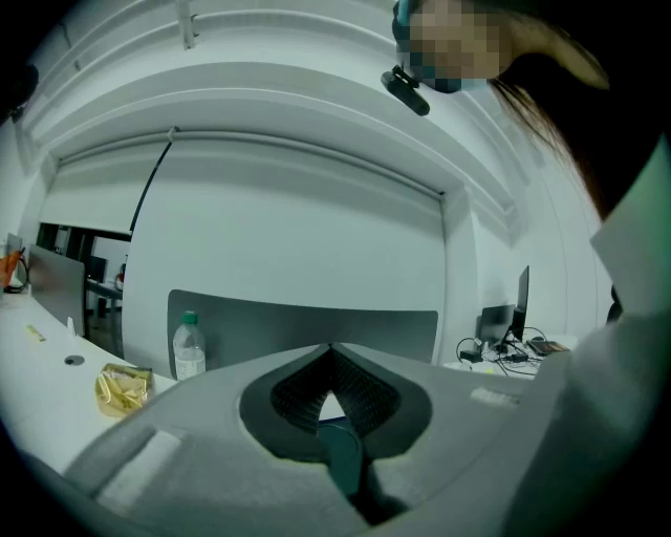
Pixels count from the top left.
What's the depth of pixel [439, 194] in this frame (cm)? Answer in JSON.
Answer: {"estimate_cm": 98.5}
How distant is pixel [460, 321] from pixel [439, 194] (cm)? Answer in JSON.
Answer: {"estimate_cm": 88.9}
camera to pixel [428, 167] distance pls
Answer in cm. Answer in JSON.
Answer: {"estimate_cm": 79.1}
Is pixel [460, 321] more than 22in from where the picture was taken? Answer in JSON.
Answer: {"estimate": true}
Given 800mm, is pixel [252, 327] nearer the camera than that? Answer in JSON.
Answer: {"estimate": true}
